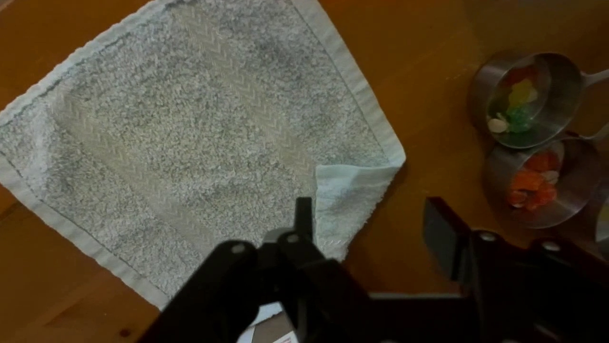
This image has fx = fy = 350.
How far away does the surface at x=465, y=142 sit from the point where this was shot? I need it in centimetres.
26.2 centimetres
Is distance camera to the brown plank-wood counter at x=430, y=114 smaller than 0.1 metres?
No
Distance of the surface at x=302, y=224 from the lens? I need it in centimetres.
13.6 centimetres
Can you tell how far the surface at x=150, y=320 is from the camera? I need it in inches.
11.3 inches
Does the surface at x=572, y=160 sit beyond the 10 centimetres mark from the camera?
Yes
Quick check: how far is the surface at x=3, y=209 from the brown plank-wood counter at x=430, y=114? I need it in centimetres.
30.0 centimetres
